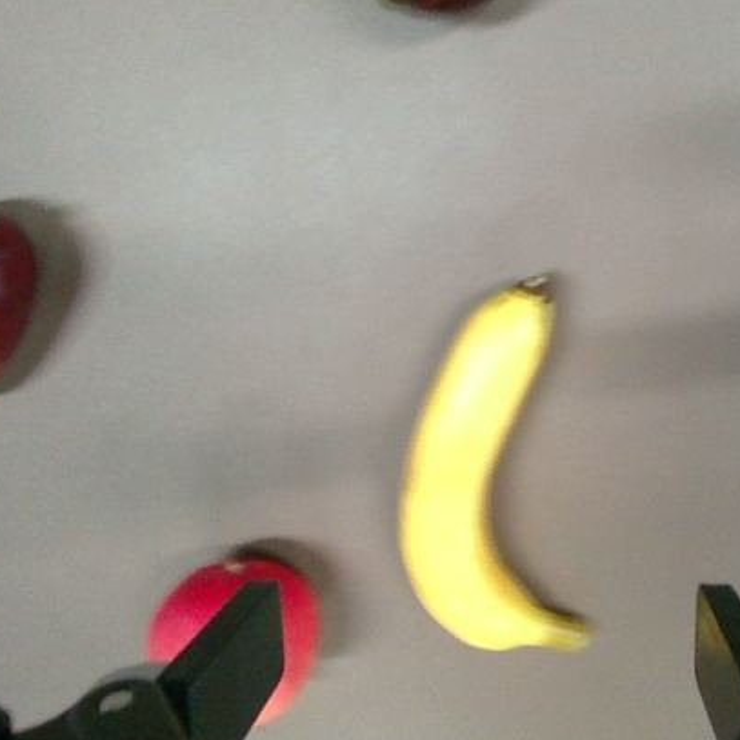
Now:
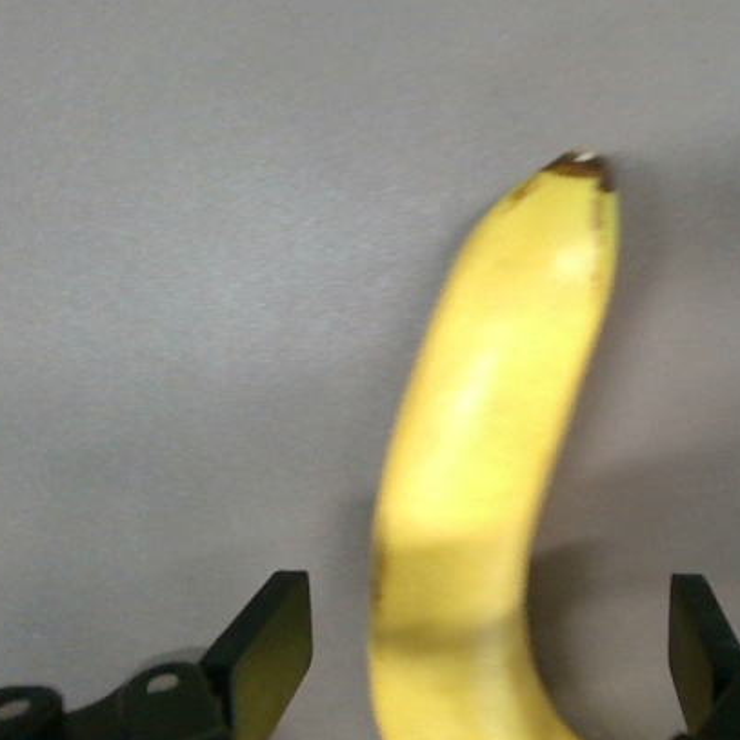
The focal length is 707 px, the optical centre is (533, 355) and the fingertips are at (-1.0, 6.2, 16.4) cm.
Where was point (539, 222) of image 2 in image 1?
[506, 319]
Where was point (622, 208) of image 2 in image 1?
[556, 310]
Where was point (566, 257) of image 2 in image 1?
[520, 337]
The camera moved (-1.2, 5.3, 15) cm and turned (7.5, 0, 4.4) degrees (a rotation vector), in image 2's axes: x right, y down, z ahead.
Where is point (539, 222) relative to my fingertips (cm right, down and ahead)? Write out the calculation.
In image 1: (506, 319)
Lens distortion: small
Without the rotation = (506, 319) rotated by (-7.5, 0, -4.4) degrees = (507, 414)
Parallax in y = 414 - 222 = 192 px
Pixels from centre = 414 - 355 = 59 px
Depth = (focal length * move down - pixels from centre * move ahead) / parallax = (707 * 5.3 - 59 * 15) / 192 = (3747.1 - 885) / 192 = 2862.1 / 192 = 14.9 cm
Right of the camera = (x - centre x) * depth / focal length = (539 - 533) * 14.9 / 707 = 0.1 cm
Down from the camera = (y - centre y) * depth / focal length = (222 - 355) * 14.9 / 707 = -2.8 cm
Offset = (right, down, depth) - fingertips = (0.1, -2.8, 14.9) - (-1.0, 6.2, 16.4) = (1.1, -9.0, -1.5) cm
Would the fingertips close on that exact spot? no
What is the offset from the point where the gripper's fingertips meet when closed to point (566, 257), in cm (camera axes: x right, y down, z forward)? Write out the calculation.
In image 1: (520, 337)
Lens distortion: small
Without the rotation = (520, 337) rotated by (-7.5, 0, -4.4) degrees = (522, 431)
Parallax in y = 431 - 257 = 174 px
Pixels from centre = 431 - 355 = 76 px
Depth = (focal length * move down - pixels from centre * move ahead) / parallax = (707 * 5.3 - 76 * 15) / 174 = (3747.1 - 1140) / 174 = 2607.1 / 174 = 15.0 cm
Right of the camera = (x - centre x) * depth / focal length = (566 - 533) * 15.0 / 707 = 0.7 cm
Down from the camera = (y - centre y) * depth / focal length = (257 - 355) * 15.0 / 707 = -2.1 cm
Offset = (right, down, depth) - fingertips = (0.7, -2.1, 15.0) - (-1.0, 6.2, 16.4) = (1.7, -8.3, -1.4) cm
Would the fingertips close on that exact spot? no
